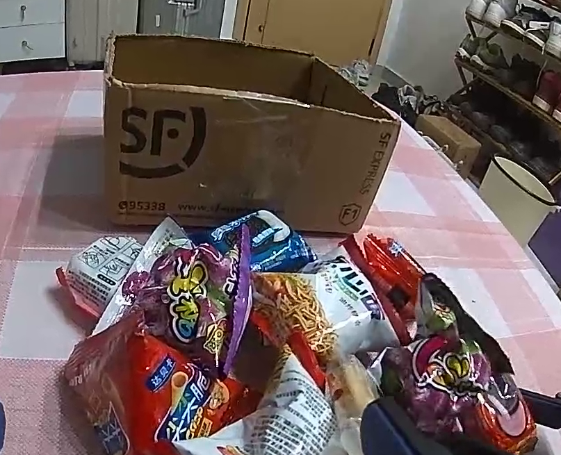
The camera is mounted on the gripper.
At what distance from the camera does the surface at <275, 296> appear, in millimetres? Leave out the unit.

272

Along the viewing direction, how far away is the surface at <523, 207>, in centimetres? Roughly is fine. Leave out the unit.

130

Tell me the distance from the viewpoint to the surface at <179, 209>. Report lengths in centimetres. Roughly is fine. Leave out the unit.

35

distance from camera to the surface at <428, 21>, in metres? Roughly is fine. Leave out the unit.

2.56

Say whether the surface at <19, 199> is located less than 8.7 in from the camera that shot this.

no

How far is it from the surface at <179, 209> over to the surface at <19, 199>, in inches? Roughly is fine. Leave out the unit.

6

